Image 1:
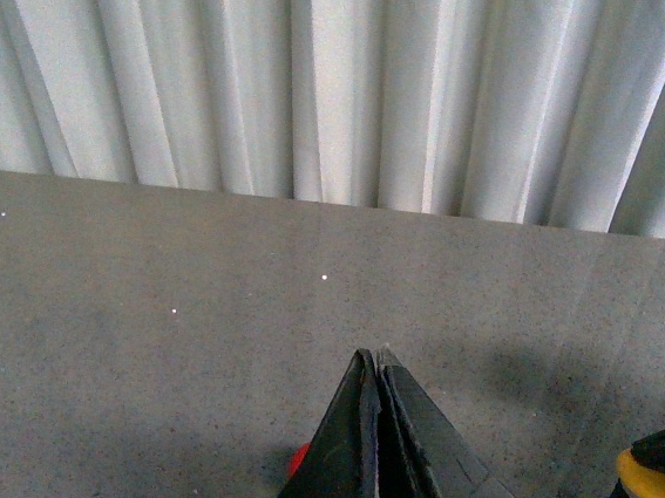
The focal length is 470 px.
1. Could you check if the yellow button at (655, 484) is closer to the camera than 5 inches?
nope
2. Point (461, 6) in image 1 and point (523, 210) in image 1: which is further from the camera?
point (523, 210) in image 1
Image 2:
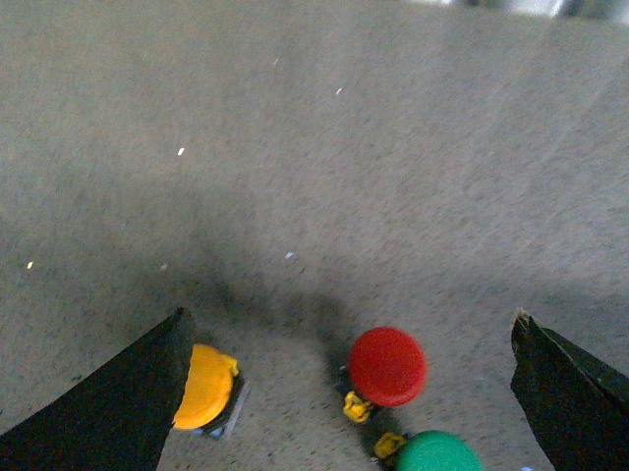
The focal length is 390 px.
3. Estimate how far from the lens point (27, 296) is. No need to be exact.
roughly 11 inches
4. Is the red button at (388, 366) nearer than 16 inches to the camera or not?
yep
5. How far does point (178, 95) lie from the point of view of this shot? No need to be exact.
roughly 17 inches
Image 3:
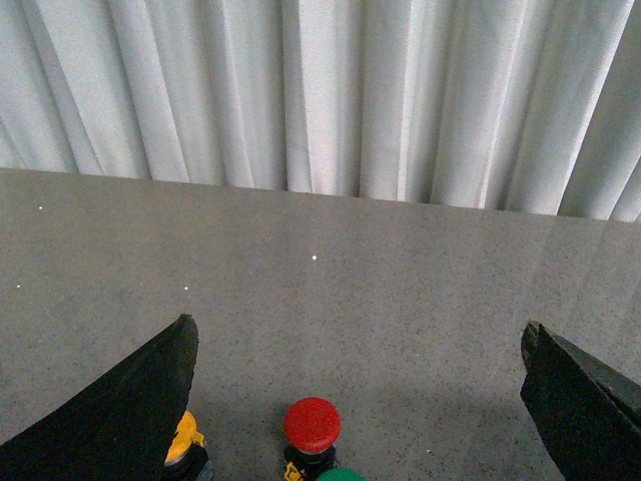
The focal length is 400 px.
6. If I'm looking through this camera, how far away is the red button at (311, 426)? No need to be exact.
roughly 10 inches
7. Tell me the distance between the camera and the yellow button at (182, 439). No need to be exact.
roughly 10 inches
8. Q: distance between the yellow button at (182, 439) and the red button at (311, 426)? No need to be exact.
roughly 3 inches
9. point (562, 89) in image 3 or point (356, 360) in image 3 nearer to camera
point (356, 360) in image 3
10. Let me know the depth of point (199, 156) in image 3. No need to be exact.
roughly 30 inches
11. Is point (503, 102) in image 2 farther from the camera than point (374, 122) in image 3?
nope
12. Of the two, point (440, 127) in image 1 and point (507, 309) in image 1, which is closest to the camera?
point (507, 309) in image 1
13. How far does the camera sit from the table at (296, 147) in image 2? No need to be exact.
roughly 15 inches
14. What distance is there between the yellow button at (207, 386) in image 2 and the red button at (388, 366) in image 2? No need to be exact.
roughly 3 inches
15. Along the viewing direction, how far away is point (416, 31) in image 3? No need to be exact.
roughly 23 inches
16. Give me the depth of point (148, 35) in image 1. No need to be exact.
roughly 26 inches
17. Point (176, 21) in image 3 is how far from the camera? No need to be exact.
roughly 24 inches
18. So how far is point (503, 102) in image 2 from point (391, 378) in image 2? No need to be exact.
roughly 14 inches
